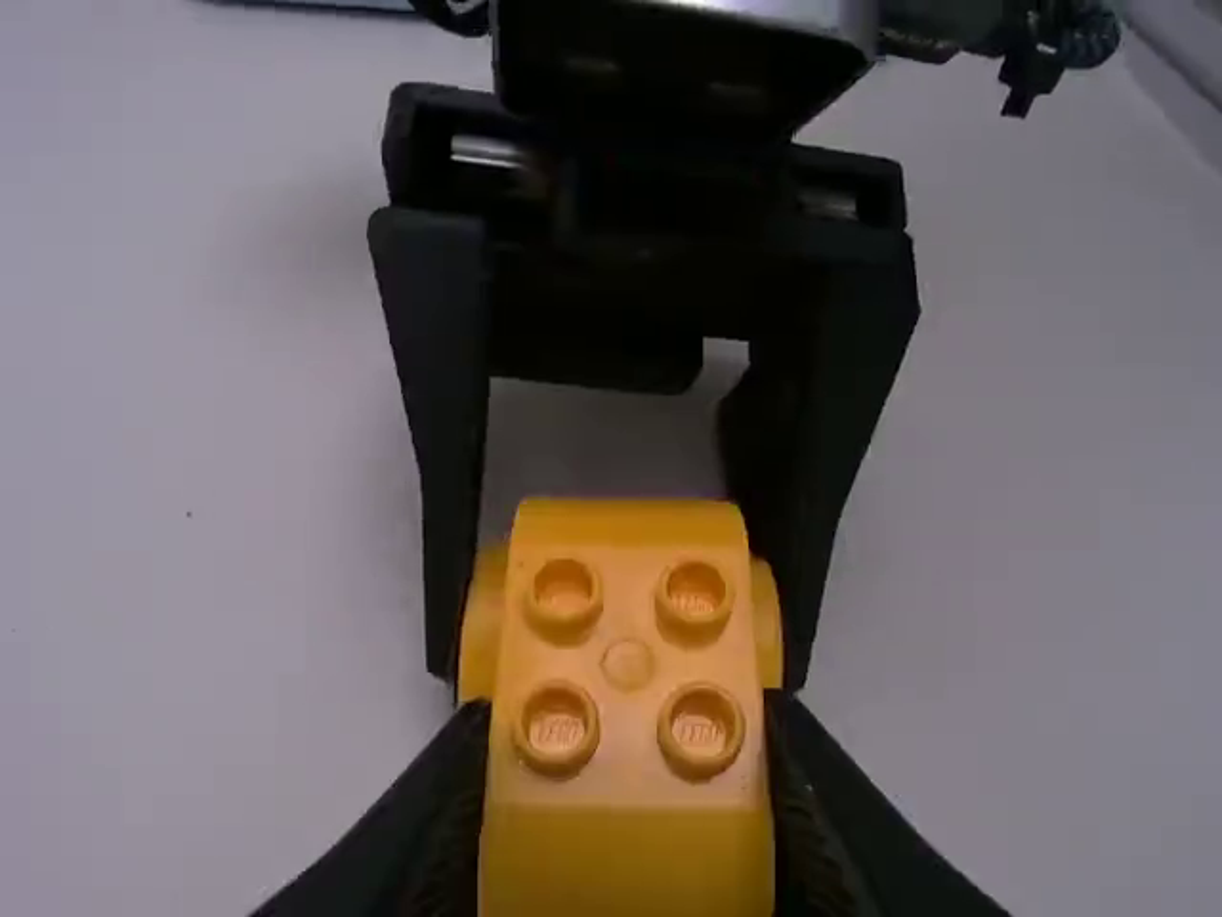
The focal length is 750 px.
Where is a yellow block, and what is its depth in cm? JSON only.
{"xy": [634, 639], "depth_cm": 9.1}
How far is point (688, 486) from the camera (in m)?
0.19
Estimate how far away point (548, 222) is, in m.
0.14
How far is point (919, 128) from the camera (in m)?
0.34
